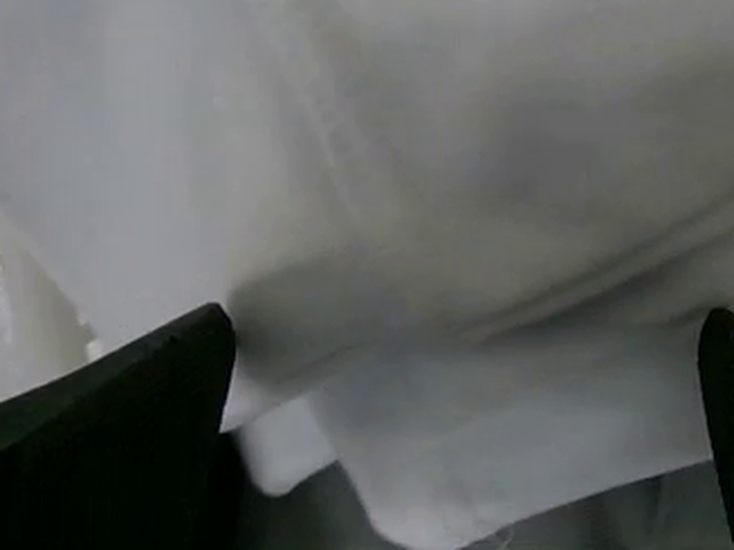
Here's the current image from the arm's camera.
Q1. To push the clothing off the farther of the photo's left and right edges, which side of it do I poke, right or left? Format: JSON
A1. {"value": "right"}

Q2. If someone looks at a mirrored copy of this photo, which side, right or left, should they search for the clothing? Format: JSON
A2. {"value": "left"}

